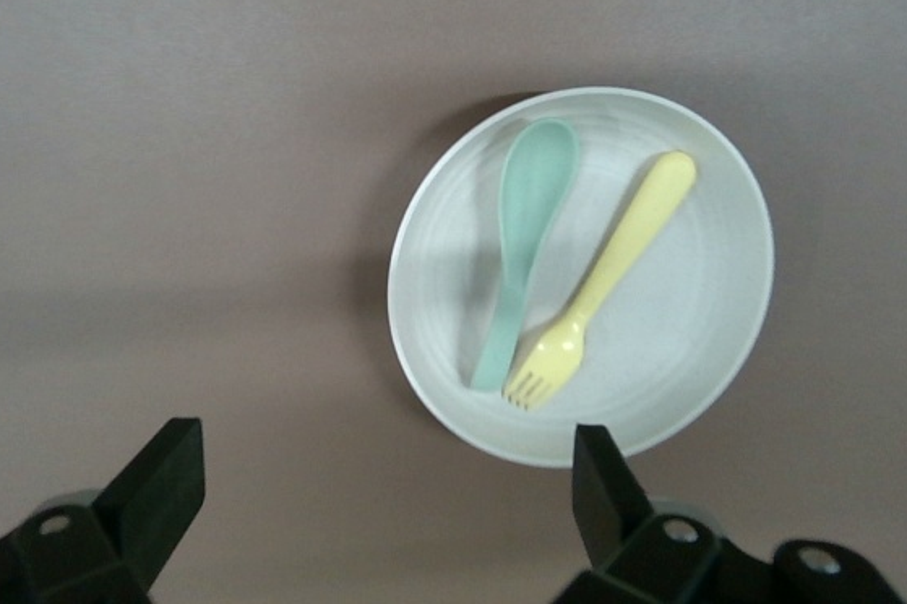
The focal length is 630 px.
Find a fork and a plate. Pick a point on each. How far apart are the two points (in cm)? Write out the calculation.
Fork: pixel (550, 364), depth ≈ 33.5 cm
Plate: pixel (670, 336), depth ≈ 35.1 cm
Gap in the image plane ≈ 7.1 cm
Depth gap = 35.1 − 33.5 = 1.6 cm
Total distance = √(gap in the image plane² + depth gap²) = √(7.1² + 1.6²) = 7.3 cm
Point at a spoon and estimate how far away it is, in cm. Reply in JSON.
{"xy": [541, 164], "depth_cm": 30.4}
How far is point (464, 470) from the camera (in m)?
0.359
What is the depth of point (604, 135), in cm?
32.0
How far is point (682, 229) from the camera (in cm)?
33.7
